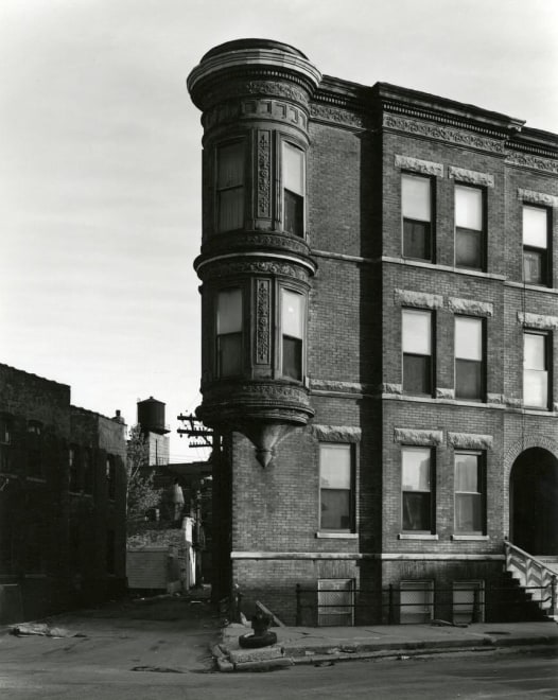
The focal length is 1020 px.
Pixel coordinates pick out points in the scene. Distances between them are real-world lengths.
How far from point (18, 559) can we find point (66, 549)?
4.70 meters

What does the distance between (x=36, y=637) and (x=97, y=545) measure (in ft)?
57.3

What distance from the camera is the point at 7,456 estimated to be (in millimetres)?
32875

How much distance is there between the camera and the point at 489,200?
27000 mm

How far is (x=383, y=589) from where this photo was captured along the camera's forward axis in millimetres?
24234

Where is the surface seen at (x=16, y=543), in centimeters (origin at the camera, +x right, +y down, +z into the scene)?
(-853, 629, 3312)

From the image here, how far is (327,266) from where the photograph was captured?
82.4ft

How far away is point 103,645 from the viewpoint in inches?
872

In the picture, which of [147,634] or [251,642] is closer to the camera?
[251,642]

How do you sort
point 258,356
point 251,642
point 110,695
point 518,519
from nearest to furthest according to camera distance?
point 110,695, point 251,642, point 258,356, point 518,519

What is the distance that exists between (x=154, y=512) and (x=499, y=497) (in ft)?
170

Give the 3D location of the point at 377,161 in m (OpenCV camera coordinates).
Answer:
(2.49, -4.78, 25.86)

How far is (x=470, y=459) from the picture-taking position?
85.8ft

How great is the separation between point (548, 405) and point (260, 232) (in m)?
9.75

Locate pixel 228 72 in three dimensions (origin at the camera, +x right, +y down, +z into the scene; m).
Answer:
(-1.18, -6.48, 23.81)

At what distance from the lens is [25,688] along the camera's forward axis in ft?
47.1

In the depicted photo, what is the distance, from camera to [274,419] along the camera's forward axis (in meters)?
23.2

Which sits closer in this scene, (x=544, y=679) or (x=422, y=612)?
(x=544, y=679)

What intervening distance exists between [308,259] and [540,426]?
8297 mm

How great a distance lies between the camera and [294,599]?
2361 cm

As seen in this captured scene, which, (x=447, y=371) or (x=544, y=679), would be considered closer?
(x=544, y=679)

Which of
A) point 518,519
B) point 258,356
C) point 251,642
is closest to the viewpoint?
point 251,642

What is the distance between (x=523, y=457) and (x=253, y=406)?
9.11m
